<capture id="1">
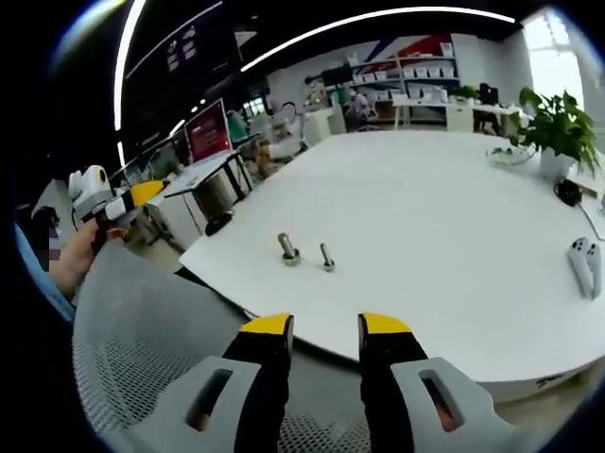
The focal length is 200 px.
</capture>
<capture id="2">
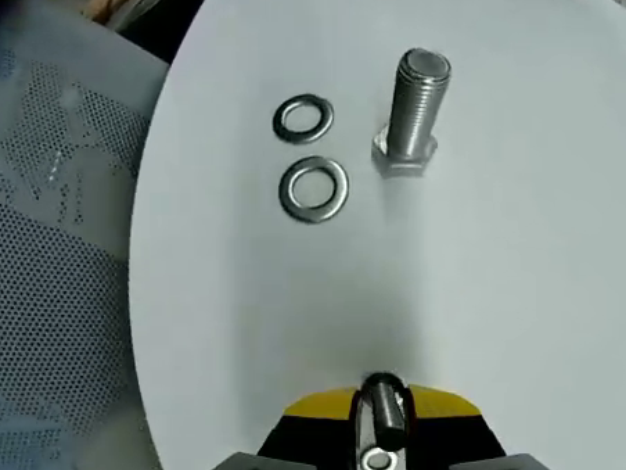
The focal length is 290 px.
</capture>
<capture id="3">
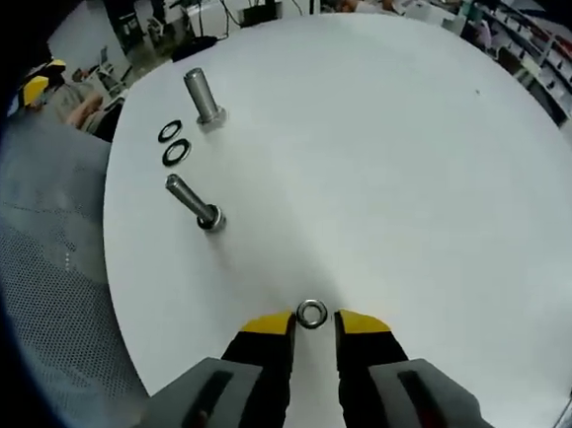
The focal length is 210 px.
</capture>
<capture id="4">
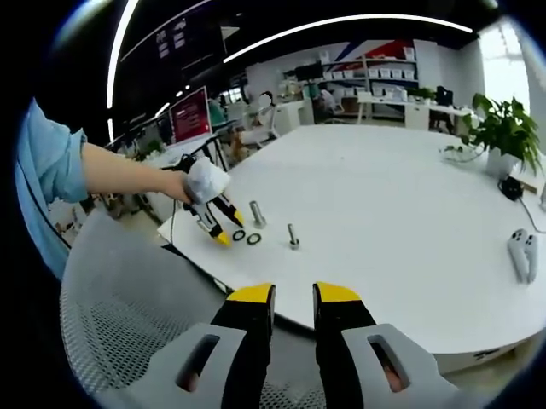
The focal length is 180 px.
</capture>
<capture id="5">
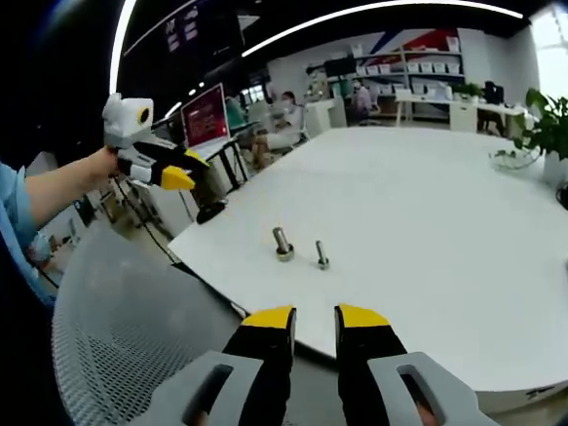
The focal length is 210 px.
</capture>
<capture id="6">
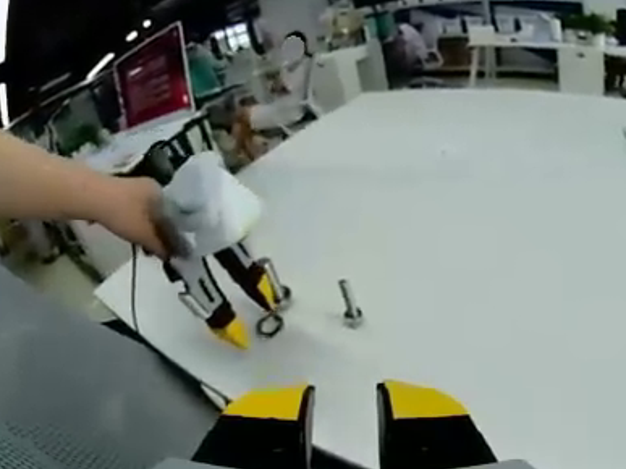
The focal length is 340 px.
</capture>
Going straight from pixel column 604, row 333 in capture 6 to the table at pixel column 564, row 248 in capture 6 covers 143 millimeters.
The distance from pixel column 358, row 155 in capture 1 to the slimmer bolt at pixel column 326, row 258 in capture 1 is 628 millimeters.
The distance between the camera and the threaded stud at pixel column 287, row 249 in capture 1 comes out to 406 millimeters.
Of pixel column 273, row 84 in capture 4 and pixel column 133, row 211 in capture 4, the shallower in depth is pixel column 133, row 211 in capture 4.
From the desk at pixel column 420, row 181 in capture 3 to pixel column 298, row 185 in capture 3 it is 106 millimeters.
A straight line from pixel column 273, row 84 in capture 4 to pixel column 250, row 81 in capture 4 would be 759 millimeters long.
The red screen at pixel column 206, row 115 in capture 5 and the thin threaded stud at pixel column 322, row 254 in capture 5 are 811 millimeters apart.
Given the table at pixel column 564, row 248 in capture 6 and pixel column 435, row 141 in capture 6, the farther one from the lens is pixel column 435, row 141 in capture 6.
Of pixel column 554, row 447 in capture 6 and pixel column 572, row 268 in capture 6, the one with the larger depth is pixel column 572, row 268 in capture 6.
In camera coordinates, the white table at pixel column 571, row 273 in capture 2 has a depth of 120 millimeters.
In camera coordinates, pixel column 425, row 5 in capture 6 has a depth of 4331 millimeters.
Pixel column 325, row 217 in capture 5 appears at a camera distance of 483 millimeters.
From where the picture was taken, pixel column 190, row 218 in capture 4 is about 552 millimeters away.
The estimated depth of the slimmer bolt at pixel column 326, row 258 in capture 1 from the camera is 357 millimeters.
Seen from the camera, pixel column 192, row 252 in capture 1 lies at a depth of 565 millimeters.
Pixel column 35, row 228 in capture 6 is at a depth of 3216 millimeters.
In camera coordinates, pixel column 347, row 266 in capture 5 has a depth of 343 millimeters.
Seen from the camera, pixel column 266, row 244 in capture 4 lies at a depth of 392 millimeters.
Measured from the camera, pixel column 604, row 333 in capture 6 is 242 millimeters away.
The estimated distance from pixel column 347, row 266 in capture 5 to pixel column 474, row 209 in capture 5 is 352 millimeters.
